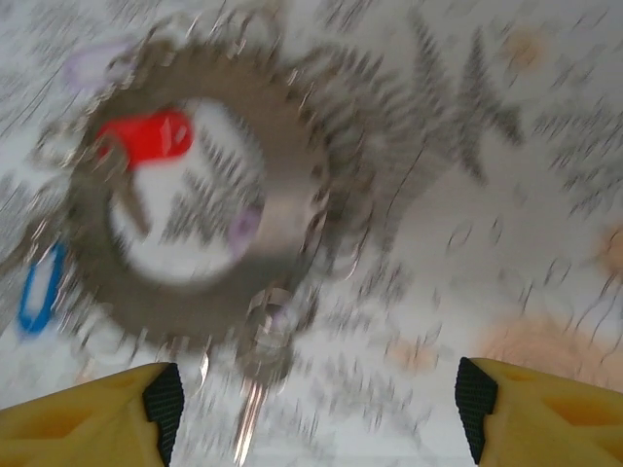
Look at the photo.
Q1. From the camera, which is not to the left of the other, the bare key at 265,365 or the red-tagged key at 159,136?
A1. The bare key

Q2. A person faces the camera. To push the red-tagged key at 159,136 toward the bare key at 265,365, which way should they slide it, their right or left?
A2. Left

